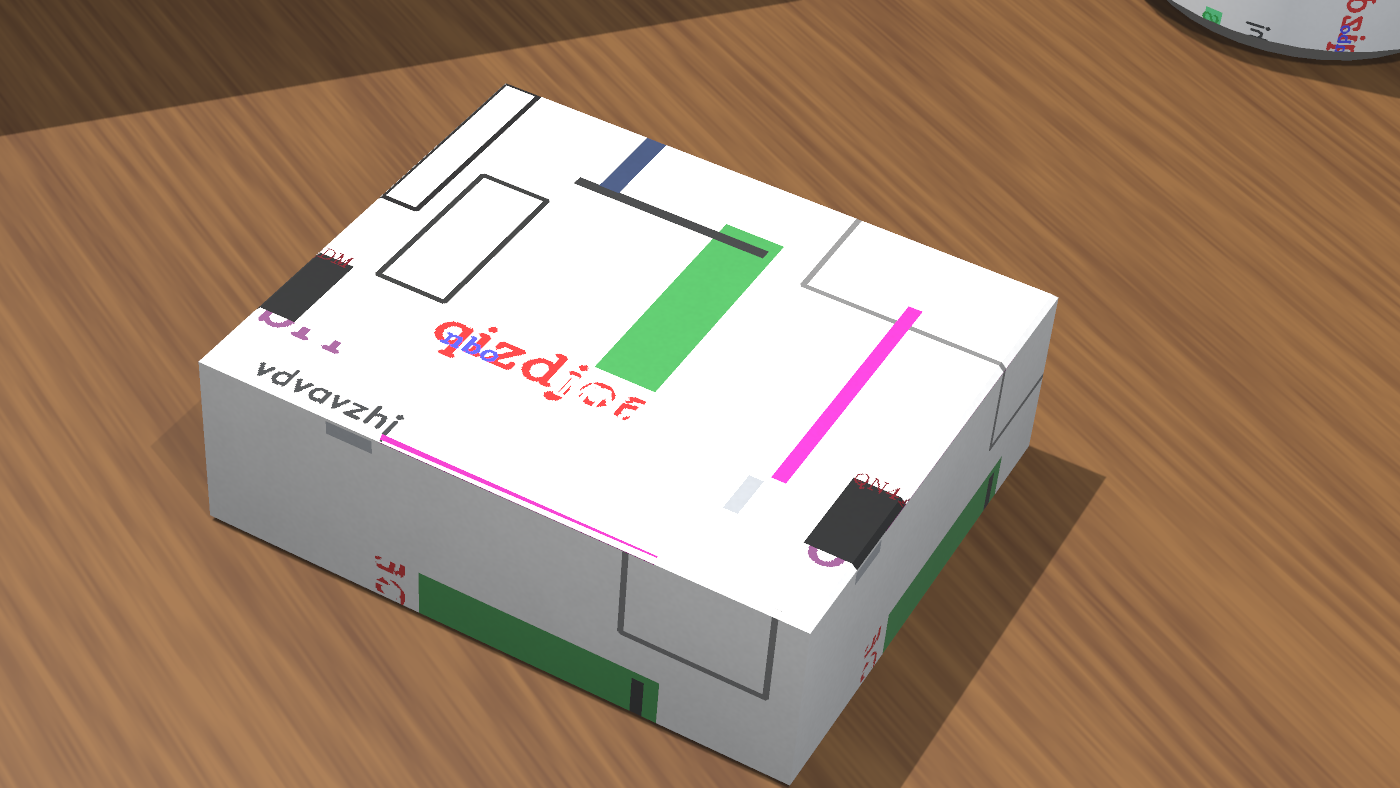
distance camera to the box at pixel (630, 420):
36 cm
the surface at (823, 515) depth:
35 cm
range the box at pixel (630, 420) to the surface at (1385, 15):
19 cm
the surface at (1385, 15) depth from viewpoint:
48 cm
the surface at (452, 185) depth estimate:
40 cm
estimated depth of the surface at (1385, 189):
46 cm
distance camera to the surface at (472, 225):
39 cm
